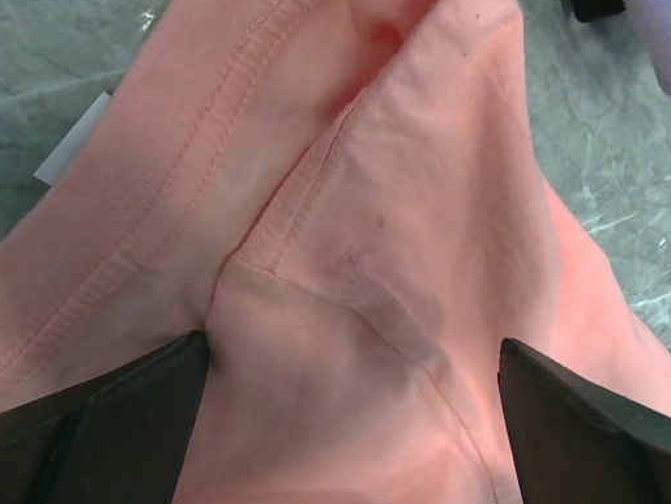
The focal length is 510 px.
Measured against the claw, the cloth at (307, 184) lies left.
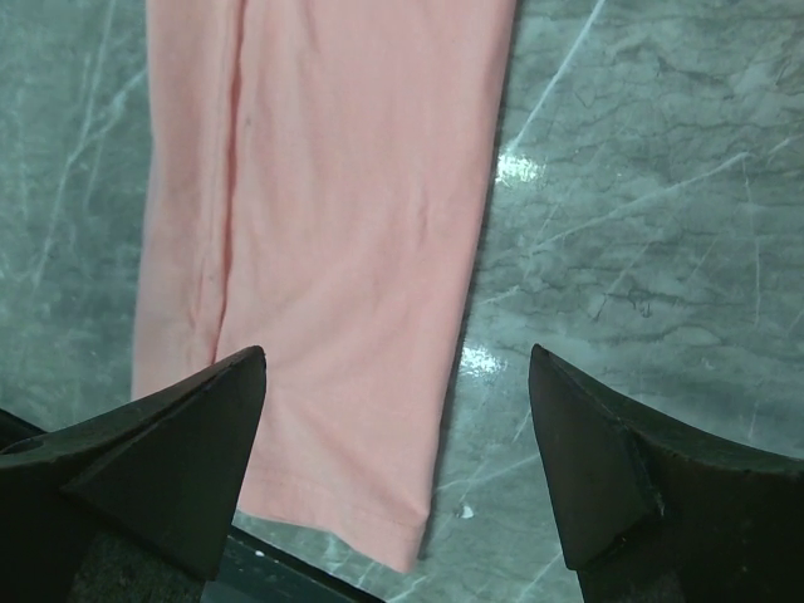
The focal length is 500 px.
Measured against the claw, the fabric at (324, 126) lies left.
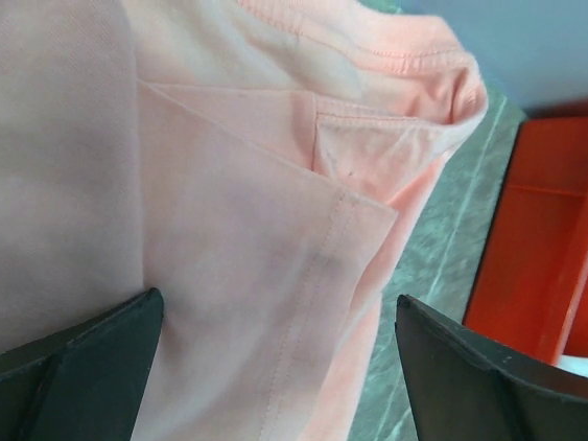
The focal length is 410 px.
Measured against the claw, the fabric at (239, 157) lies left.
